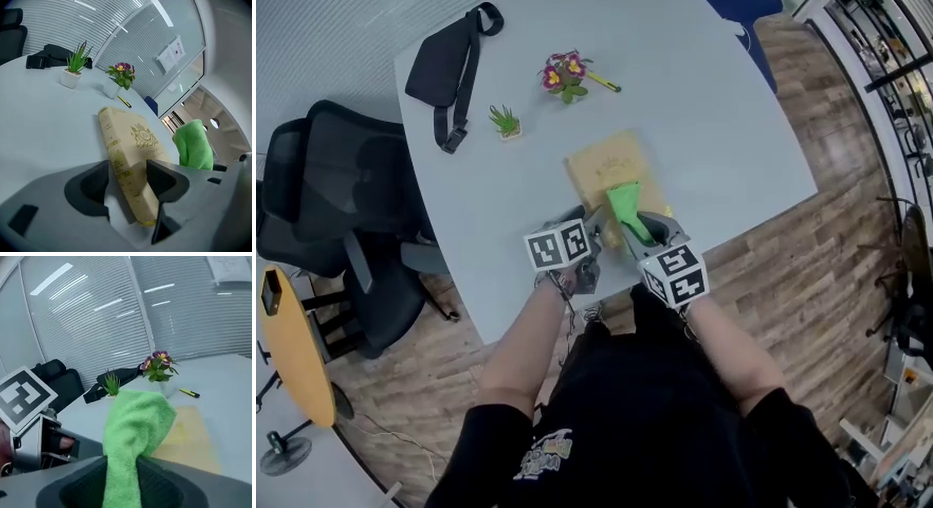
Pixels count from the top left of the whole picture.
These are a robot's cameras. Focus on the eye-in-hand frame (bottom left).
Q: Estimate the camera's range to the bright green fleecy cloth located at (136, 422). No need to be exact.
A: 11 cm
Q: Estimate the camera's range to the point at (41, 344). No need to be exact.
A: 114 cm
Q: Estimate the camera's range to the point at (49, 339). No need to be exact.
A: 109 cm
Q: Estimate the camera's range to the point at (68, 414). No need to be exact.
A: 48 cm
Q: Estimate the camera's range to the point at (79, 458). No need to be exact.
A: 11 cm
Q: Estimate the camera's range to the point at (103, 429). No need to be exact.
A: 32 cm
